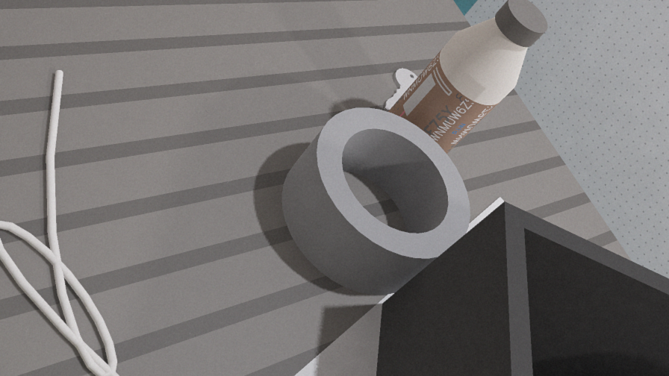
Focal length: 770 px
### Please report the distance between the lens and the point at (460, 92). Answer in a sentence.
It's 49.1 cm away.

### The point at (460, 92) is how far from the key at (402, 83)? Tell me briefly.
Roughly 11.8 cm.

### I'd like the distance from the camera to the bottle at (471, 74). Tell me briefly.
About 48.1 cm.

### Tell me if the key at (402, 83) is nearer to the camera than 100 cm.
yes

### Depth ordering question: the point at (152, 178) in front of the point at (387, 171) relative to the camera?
yes

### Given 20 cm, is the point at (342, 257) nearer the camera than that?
no

